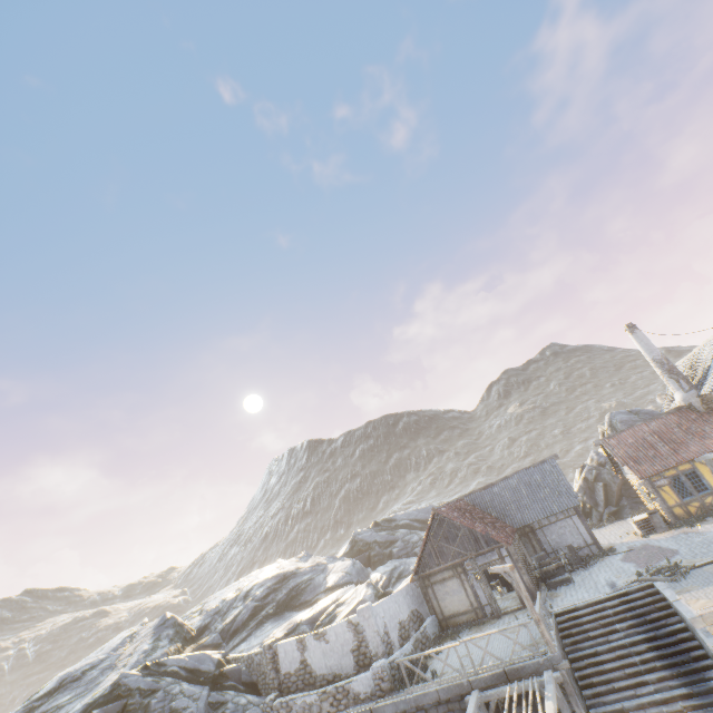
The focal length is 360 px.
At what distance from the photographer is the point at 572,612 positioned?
16.1 meters

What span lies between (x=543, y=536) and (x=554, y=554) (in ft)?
3.66

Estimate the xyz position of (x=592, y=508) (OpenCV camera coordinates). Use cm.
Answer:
(2018, 1302, 3053)

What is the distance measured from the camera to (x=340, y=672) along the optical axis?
56.0ft

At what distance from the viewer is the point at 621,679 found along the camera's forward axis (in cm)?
1325

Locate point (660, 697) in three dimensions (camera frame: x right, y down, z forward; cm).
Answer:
(1039, 1168, 1220)

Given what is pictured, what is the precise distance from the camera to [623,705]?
494 inches

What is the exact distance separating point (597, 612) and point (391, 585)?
17.4 m

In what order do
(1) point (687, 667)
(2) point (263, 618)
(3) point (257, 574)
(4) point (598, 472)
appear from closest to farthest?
(1) point (687, 667) < (2) point (263, 618) < (4) point (598, 472) < (3) point (257, 574)

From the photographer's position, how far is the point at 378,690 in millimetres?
15203

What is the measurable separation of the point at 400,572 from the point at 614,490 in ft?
62.5

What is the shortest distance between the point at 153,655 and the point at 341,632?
1310 cm

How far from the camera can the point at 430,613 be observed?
66.6 feet

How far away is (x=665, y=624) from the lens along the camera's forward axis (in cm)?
1382

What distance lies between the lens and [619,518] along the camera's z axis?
2842 cm

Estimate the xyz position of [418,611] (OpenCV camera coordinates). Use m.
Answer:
(3.47, 14.29, 20.02)

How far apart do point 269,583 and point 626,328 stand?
116 feet

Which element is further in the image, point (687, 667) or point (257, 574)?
point (257, 574)

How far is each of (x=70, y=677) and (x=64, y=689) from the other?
1.89 feet

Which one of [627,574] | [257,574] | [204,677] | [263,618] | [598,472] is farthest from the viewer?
[257,574]

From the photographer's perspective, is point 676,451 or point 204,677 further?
point 676,451

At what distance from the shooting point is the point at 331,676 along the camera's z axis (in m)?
17.2

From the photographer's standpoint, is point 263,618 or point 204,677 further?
point 263,618
